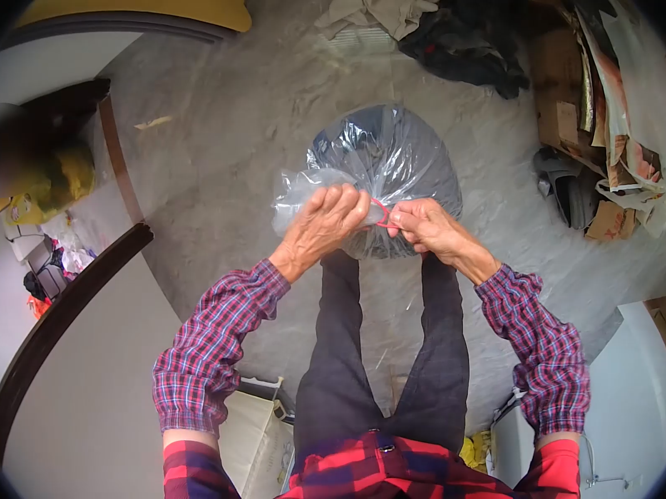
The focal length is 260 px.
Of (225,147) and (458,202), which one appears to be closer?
(458,202)

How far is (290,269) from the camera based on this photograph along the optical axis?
12.99 inches

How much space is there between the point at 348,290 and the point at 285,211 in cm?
33.0

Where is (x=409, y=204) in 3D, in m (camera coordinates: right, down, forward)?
(0.097, -0.057, 0.315)

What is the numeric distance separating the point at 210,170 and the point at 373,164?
0.79m

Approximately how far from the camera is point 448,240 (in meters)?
0.27

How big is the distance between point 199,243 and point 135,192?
44.5 centimetres

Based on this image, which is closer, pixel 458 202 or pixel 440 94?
pixel 458 202

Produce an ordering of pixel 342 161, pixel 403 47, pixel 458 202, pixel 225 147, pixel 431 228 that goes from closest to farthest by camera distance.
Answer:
pixel 431 228, pixel 342 161, pixel 458 202, pixel 403 47, pixel 225 147

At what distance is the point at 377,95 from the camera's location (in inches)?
25.75

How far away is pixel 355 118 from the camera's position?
30.7 centimetres

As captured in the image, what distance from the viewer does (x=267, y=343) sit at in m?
1.40

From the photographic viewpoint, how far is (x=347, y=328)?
1.717 feet

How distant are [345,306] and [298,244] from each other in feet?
0.89

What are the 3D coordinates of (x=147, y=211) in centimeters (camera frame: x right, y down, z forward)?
(-92.3, -19.6, 102.6)

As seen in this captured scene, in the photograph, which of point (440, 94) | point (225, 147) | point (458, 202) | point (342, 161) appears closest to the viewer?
point (342, 161)

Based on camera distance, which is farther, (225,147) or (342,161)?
(225,147)

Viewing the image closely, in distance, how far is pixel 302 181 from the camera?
0.999 feet

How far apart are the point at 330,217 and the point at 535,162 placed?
778mm

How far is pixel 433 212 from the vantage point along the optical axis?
0.29 m

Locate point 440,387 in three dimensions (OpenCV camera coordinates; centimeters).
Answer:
(19.8, 25.1, 39.3)

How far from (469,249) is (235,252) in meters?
0.99

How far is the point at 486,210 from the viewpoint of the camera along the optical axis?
0.77 metres
